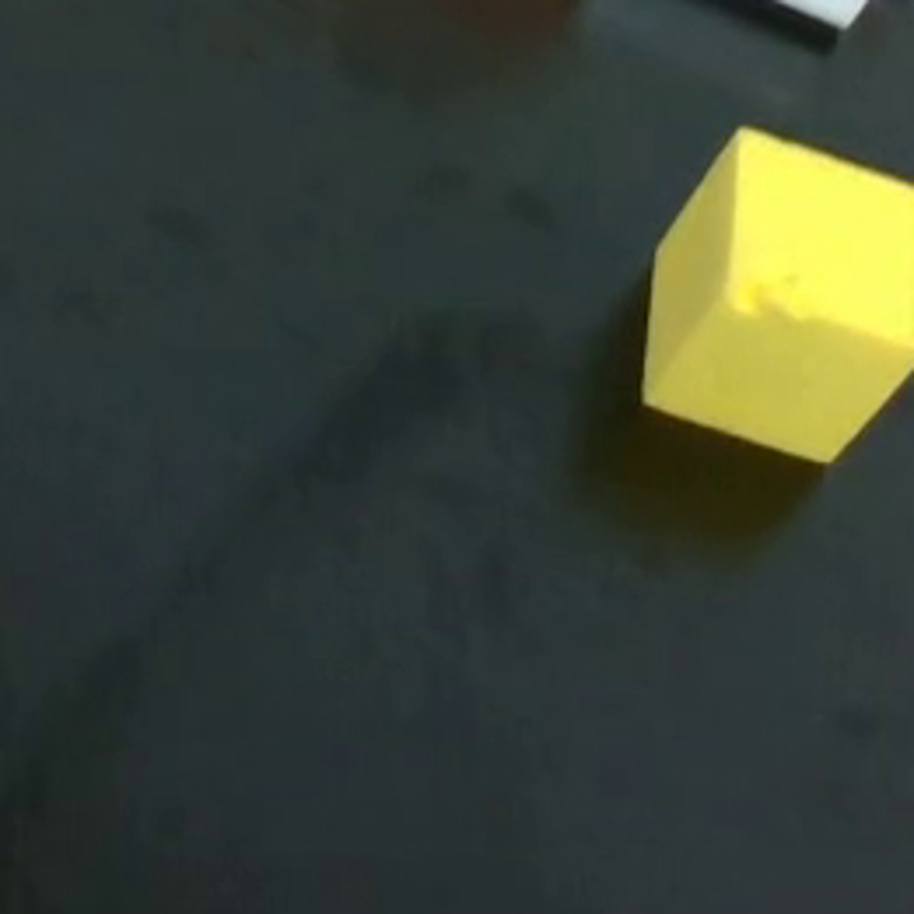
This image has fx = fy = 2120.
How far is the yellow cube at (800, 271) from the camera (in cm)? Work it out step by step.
Actual size: about 5.1 cm
Edge pixels: (744, 442), (838, 160)
Apparent size = sqrt((838 - 744)^2 + (442 - 160)^2) = 297 px
Depth = focal length * actual size / apparent size = 2120 * 5.1 / 297 = 36.4 cm
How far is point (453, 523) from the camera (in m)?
0.335
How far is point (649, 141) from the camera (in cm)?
40.2
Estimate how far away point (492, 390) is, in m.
0.353
